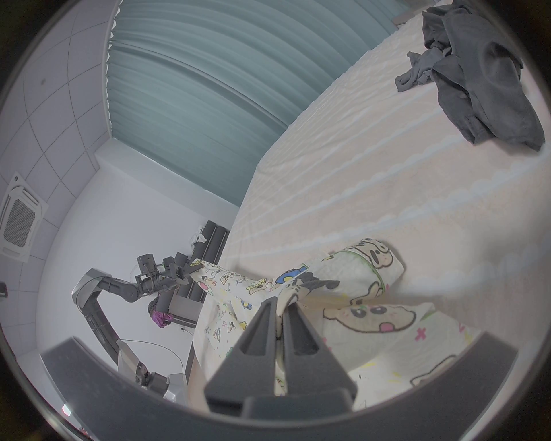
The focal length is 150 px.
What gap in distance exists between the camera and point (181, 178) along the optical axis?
7.064 ft

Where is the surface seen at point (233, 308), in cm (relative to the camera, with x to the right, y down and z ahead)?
(-11.0, 23.0, 34.6)

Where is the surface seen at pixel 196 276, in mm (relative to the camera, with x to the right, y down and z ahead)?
(-253, 178, 427)

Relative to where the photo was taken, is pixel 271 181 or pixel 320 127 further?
pixel 271 181

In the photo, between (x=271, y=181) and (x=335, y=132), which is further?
(x=271, y=181)

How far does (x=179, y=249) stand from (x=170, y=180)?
1117 mm

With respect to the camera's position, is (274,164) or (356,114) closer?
(356,114)

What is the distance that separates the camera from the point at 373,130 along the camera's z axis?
0.233 metres

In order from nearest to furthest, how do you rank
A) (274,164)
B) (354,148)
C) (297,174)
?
(354,148) → (297,174) → (274,164)

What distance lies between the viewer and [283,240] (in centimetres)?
33.6

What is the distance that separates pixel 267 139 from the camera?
1443mm

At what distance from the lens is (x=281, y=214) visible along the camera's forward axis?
406 millimetres

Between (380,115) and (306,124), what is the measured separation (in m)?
0.509

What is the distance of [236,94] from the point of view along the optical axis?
3.508 feet

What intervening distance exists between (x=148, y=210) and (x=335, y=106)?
2.586 metres

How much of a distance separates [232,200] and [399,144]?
8.344 ft

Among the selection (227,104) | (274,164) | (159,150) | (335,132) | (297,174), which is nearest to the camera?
(335,132)

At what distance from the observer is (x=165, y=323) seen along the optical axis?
146.2 cm

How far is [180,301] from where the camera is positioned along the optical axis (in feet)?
5.944

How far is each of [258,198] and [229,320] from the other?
1.718 ft

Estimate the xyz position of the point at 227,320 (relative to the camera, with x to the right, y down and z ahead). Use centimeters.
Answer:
(-12.3, 25.9, 33.2)

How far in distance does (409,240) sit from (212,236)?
2.408 m

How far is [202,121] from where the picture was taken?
4.401ft
